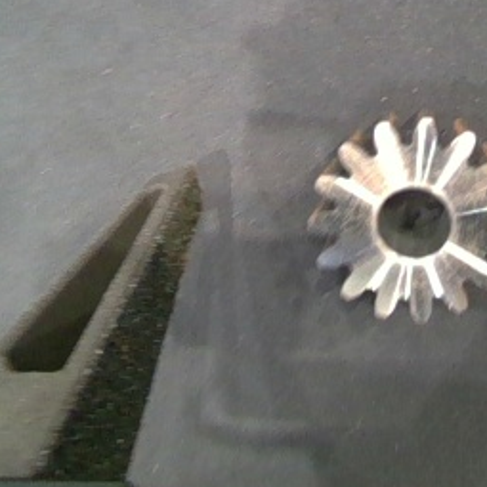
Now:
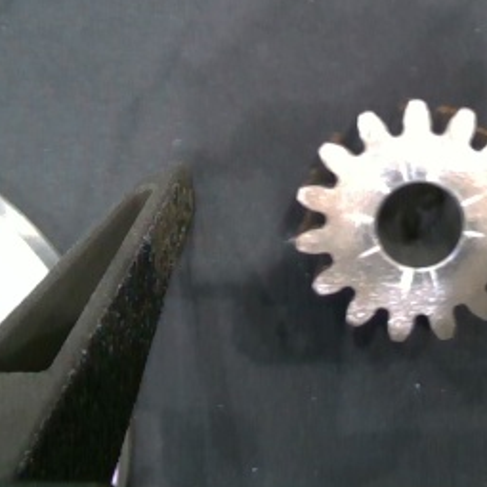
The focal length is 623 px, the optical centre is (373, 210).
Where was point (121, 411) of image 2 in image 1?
on the gripper
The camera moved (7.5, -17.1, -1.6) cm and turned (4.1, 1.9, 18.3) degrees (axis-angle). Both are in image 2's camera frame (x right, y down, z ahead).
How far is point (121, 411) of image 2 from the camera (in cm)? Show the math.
Same point in image 1: it moves with the camera, so can't triangulate
Depth by eye ≈ 9.1 cm
